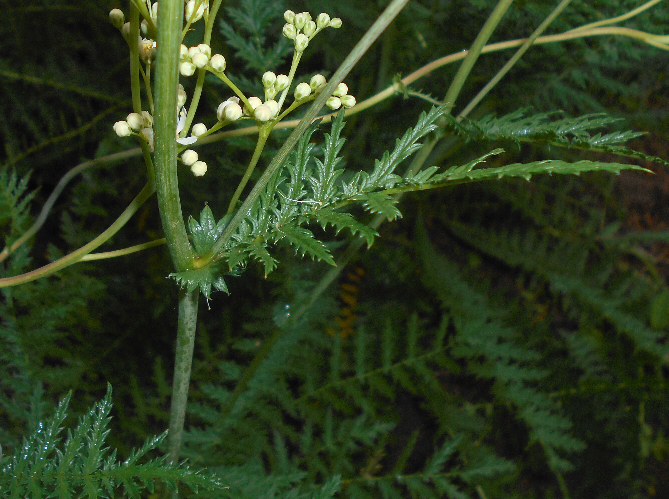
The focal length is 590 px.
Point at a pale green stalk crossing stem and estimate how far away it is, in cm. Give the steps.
Pixel: (250, 167)
Opposite edges: (229, 214), (268, 127)
Span in the image = √((268 - 229)² + (214 - 127)²) = 95 px
Physical span ≈ 2.1 cm
Depth = focal length · physical span / span in the image = 590 · 2.1 / 95 = 13.0 cm
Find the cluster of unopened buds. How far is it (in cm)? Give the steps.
Pixel: (217, 66)
Opposite edges: (147, 82), (344, 84)
Span in the image = √((344 - 147)² + (84 - 82)²) = 197 px
Physical span ≈ 4.3 cm
Depth = focal length · physical span / span in the image = 590 · 4.3 / 197 = 12.9 cm
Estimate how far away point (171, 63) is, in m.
0.11
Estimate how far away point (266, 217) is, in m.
0.14
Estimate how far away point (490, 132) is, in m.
0.15
